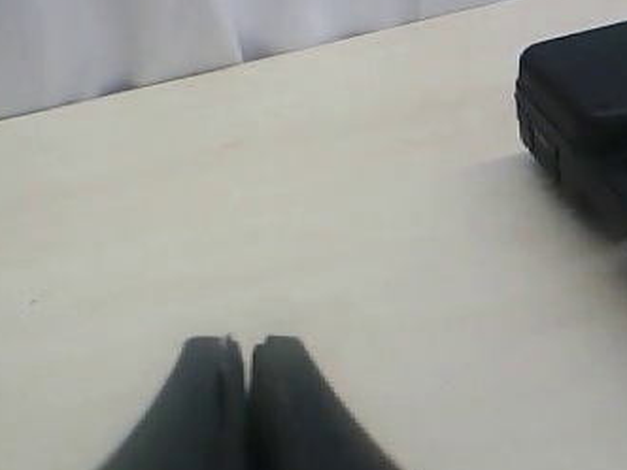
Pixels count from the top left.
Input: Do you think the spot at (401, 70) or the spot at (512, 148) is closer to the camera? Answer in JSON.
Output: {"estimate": "spot at (512, 148)"}
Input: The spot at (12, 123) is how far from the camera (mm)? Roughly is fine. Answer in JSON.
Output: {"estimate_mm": 671}
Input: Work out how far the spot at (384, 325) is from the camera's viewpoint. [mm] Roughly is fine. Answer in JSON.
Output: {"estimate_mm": 423}
